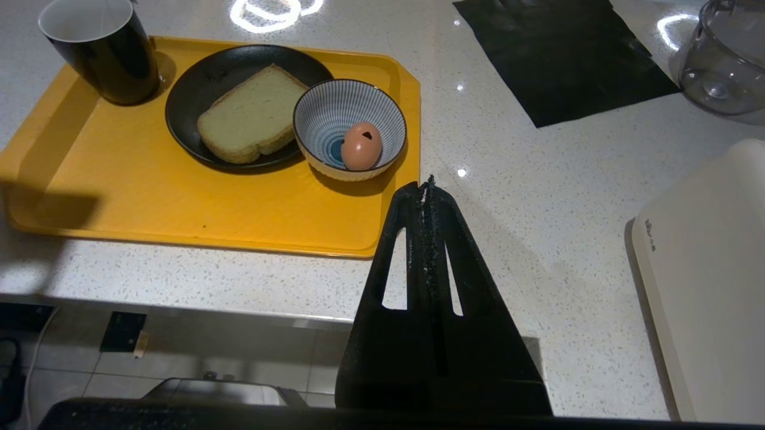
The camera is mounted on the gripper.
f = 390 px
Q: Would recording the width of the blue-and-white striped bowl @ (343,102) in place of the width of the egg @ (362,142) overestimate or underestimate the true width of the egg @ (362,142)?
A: Overestimate
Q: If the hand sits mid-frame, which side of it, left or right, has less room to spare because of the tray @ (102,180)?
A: Left
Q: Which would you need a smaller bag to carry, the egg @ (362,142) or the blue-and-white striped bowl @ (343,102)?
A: The egg
